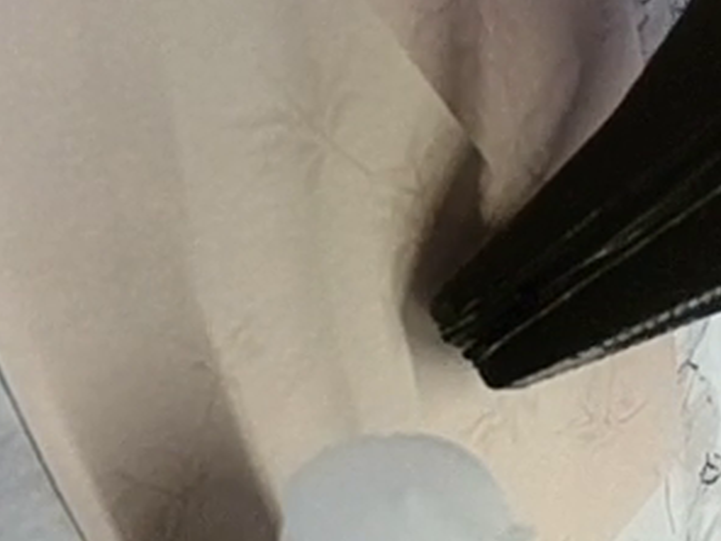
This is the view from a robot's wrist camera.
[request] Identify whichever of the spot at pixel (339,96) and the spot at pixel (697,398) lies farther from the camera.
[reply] The spot at pixel (697,398)
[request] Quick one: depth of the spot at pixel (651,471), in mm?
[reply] 159 millimetres
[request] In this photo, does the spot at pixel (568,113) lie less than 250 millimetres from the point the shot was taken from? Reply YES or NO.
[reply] YES
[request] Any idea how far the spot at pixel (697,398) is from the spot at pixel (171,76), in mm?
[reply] 139 millimetres
